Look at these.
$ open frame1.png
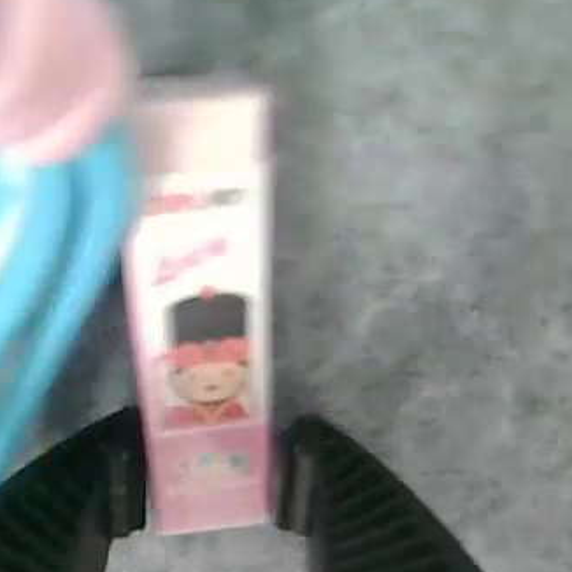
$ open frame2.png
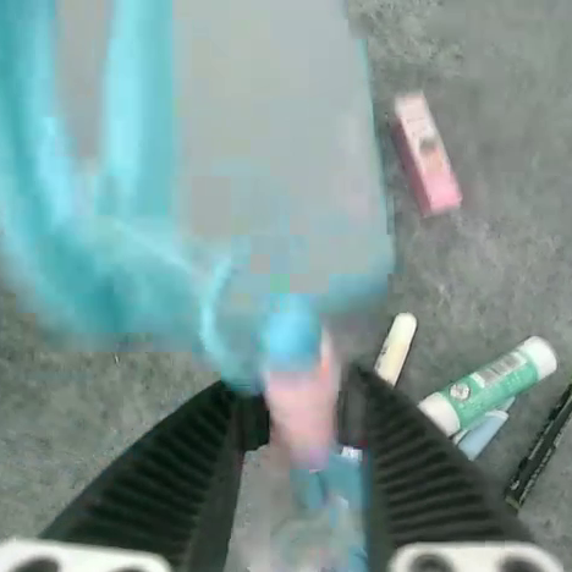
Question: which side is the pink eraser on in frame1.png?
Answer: left

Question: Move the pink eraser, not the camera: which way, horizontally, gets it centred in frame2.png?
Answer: left

